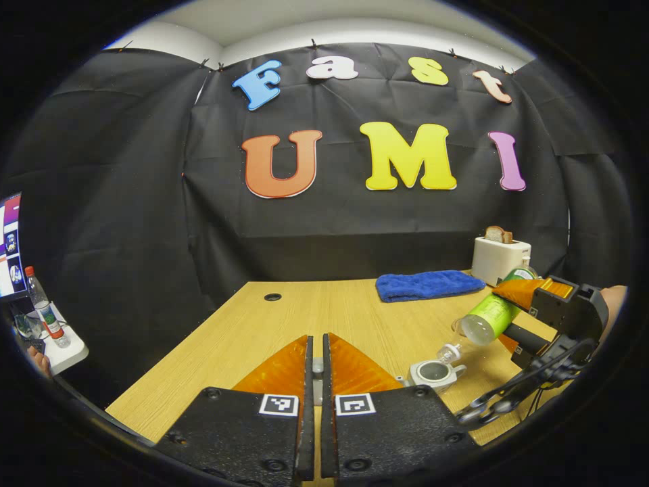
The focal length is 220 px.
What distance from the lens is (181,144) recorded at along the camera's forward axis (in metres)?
0.663

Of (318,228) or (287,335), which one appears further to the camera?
(318,228)

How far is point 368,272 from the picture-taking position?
720 millimetres

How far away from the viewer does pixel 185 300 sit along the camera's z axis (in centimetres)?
67.1

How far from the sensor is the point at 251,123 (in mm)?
728

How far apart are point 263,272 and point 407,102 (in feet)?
3.103

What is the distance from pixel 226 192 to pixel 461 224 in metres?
0.866

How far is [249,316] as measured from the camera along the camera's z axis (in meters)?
0.483

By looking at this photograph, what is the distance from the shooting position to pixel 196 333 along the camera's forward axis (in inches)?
14.89

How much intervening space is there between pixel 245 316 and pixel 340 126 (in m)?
0.773

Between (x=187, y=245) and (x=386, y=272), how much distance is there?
29.18 inches

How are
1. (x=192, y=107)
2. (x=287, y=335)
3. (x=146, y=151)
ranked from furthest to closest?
(x=192, y=107), (x=146, y=151), (x=287, y=335)

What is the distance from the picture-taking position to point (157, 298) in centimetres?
56.4

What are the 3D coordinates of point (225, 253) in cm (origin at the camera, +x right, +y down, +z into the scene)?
(-37.9, 4.2, 76.7)

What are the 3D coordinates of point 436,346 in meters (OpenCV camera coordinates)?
(0.213, 0.218, 0.325)

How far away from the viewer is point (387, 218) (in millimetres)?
689

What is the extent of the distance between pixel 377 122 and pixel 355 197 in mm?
348

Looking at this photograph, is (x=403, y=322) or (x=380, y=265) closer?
(x=403, y=322)

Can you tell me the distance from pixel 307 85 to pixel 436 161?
63.7cm

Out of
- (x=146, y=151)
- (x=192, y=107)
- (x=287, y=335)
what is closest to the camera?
(x=287, y=335)

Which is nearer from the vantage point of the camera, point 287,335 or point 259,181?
point 287,335

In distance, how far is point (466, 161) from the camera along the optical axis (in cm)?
63.2

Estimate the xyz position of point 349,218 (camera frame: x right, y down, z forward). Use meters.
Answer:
(0.084, -0.094, 0.702)
